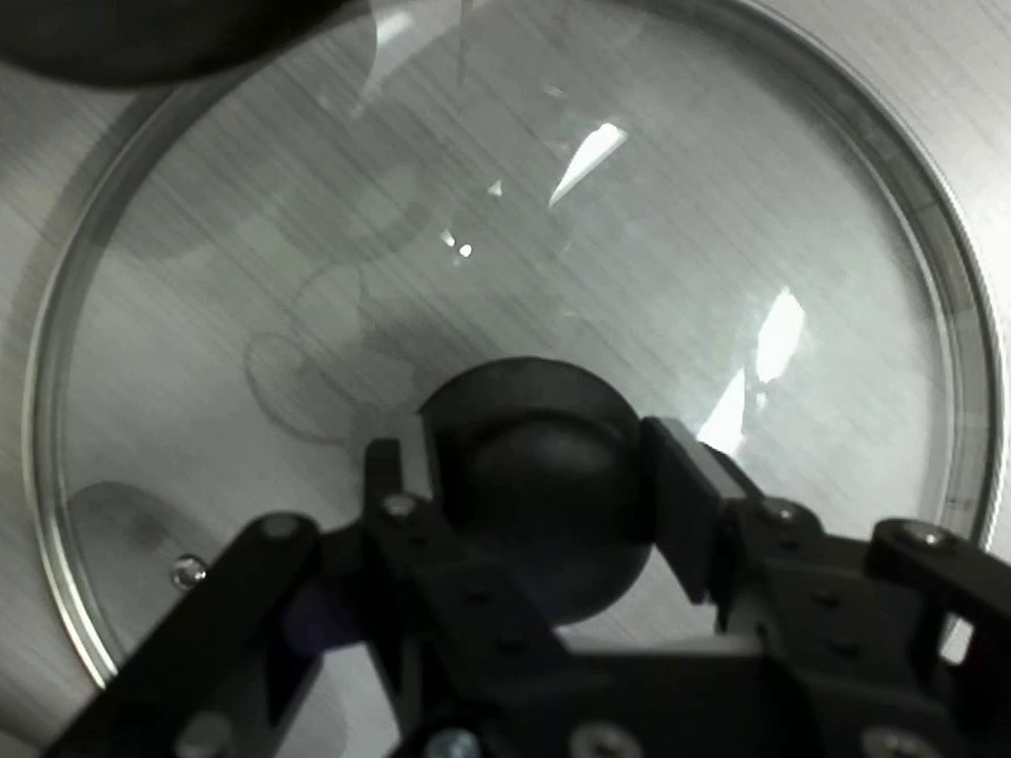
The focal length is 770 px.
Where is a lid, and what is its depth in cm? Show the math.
Position in the image: (590, 182)
Edges: (33, 373), (960, 227)
Apparent size = sqrt((960 - 33)^2 + (373 - 227)^2) = 938 px
Actual size: about 24.1 cm
Depth = focal length * actual size / apparent size = 770 * 24.1 / 938 = 19.8 cm
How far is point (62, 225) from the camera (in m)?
0.201
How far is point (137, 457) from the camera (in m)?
0.209
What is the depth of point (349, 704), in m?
0.215
